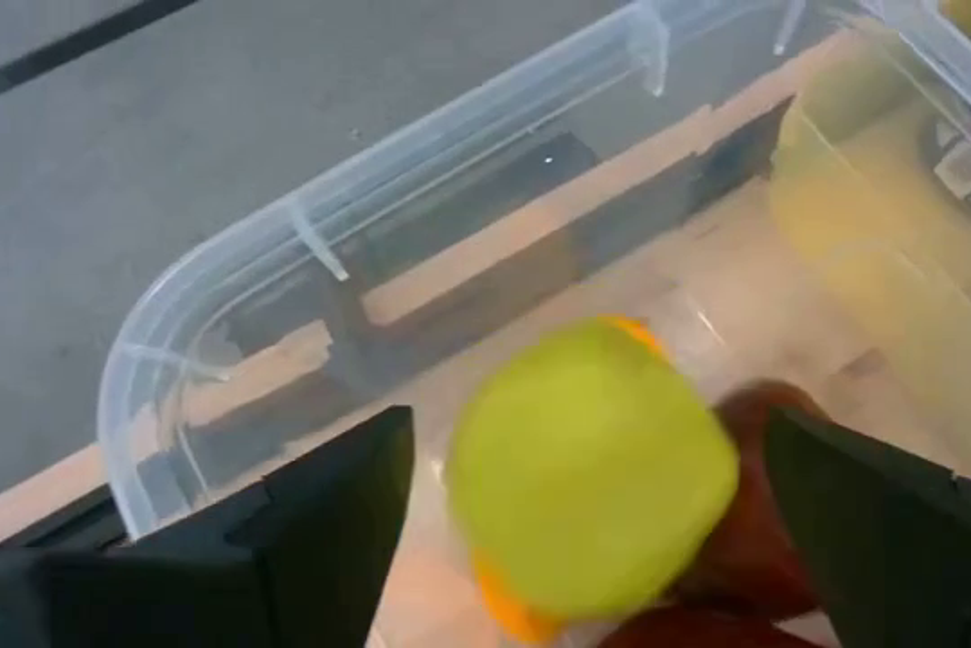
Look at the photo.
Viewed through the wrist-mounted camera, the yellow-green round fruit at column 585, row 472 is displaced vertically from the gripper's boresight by 55 mm down.
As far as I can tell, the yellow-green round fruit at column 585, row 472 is 192 mm from the camera.
